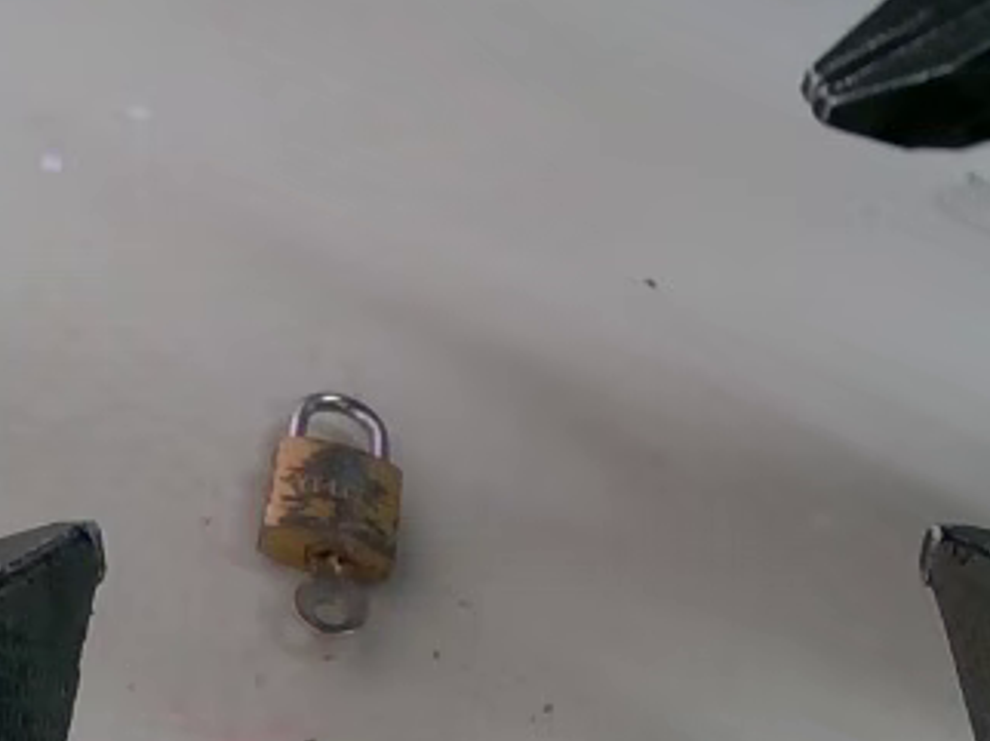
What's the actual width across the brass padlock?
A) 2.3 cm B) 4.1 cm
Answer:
A
